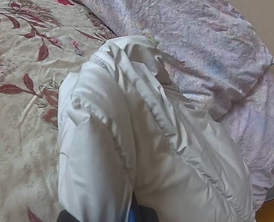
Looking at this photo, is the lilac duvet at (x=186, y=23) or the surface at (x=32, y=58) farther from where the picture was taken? the lilac duvet at (x=186, y=23)
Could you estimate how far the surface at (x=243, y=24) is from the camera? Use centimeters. 46.5 centimeters
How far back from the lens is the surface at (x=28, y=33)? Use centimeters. 22.5 centimeters
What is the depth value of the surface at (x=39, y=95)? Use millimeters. 188 millimeters
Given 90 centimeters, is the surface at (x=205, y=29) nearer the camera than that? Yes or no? yes
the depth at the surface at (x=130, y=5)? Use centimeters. 39.4 centimeters
